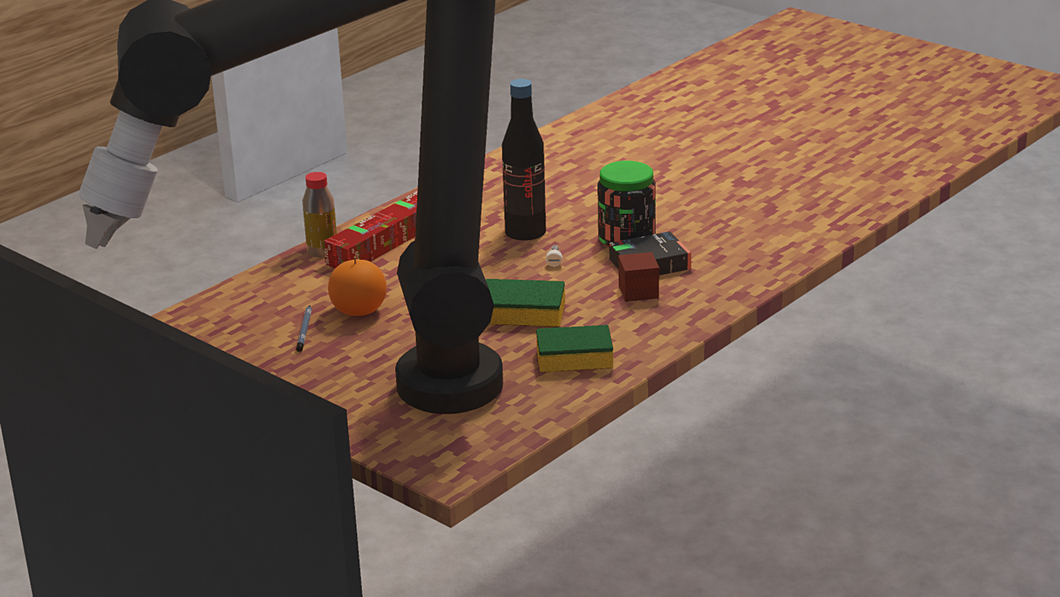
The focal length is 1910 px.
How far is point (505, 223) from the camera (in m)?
2.759
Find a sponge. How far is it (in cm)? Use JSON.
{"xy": [527, 301], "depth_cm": 251.8}
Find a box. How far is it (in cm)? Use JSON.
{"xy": [374, 234], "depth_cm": 269.2}
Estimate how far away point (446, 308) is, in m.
2.278
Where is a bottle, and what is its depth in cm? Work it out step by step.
Pixel: (318, 213)
Endpoints: (315, 172), (323, 257)
Apparent size = √((323 − 315)² + (257 − 172)²) = 85 px
Physical size ≈ 12.5 cm
Depth = focal length × physical size ÷ apparent size = 1910 × 12.5 ÷ 85 = 280.9 cm
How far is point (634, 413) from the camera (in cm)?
395.6
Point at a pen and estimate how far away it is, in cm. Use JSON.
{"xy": [303, 329], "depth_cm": 251.9}
